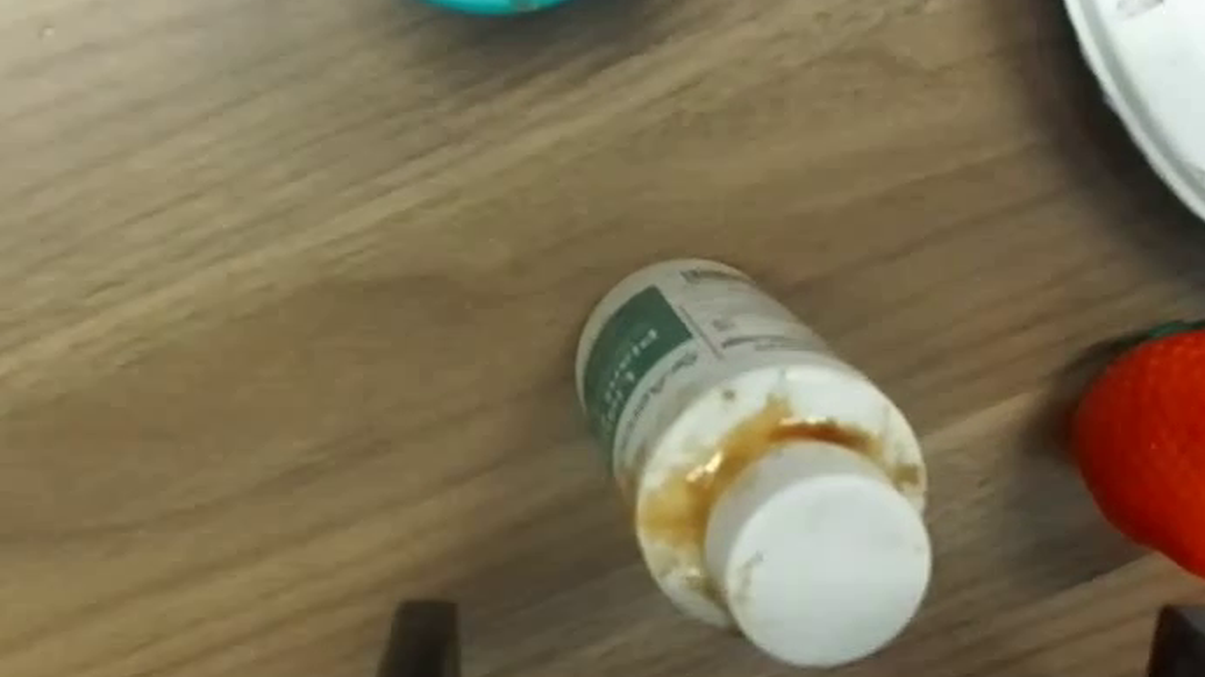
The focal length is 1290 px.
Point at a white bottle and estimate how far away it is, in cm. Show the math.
Pixel: (758, 442)
Edges: (656, 576), (840, 361)
Size in the image = sqrt((840 - 656)^2 + (576 - 361)^2) = 283 px
True size ≈ 3.8 cm
Distance = focal length * true size / size in the image = 1290 * 3.8 / 283 = 17.3 cm
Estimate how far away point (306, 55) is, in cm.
22.2
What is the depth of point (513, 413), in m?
0.249
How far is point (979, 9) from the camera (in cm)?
23.2
